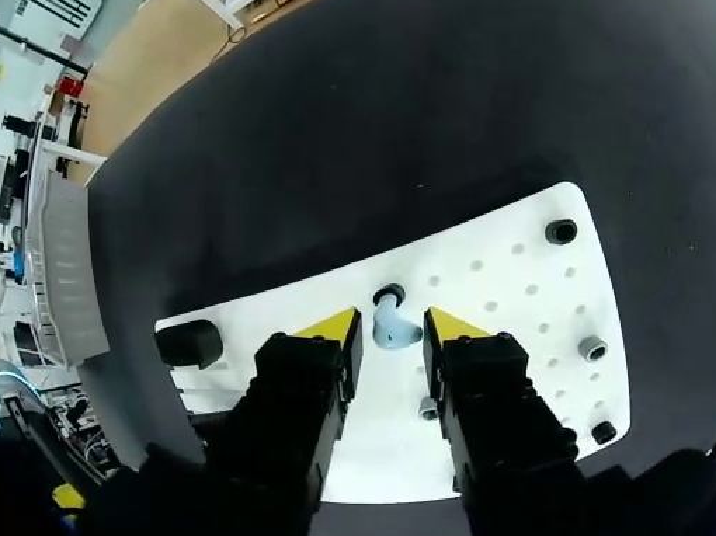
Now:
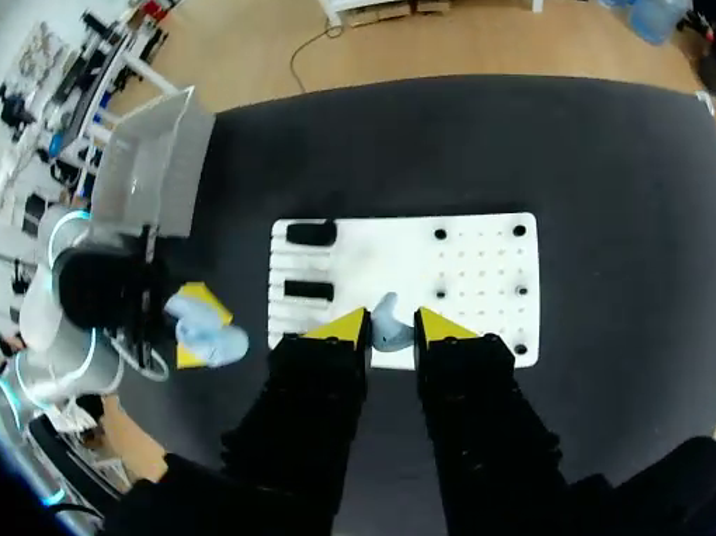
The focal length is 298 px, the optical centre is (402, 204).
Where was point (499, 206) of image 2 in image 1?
[499, 188]
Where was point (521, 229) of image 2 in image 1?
[565, 227]
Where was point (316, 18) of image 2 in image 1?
[217, 29]
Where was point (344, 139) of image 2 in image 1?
[193, 158]
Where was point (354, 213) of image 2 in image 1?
[236, 284]
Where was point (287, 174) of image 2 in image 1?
[149, 242]
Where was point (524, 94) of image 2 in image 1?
out of view
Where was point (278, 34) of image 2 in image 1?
[185, 60]
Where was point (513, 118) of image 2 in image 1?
[464, 10]
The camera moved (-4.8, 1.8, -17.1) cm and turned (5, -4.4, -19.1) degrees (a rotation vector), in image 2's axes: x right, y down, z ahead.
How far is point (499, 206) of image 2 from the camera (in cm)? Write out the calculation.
Match in image 1: (499, 188)
Lens distortion: small
Corrected for the turn = (499, 188) rotated by (-5, 4.4, 19.1) degrees = (521, 251)
Disparity in y = 251 - 206 = 45 px
Pixels from centre = 251 - 204 = 47 px
Depth = (focal length * move down - pixels from centre * move ahead) / disparity = (298 * 1.8 - 47 * (-17.1)) / 45 = (536.4 - (-803.7)) / 45 = 1340.1 / 45 = 29.8 cm
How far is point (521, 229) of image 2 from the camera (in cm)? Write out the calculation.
Match in image 1: (565, 227)
Lens distortion: too large to triangulate
Depth by eye: about 27.4 cm
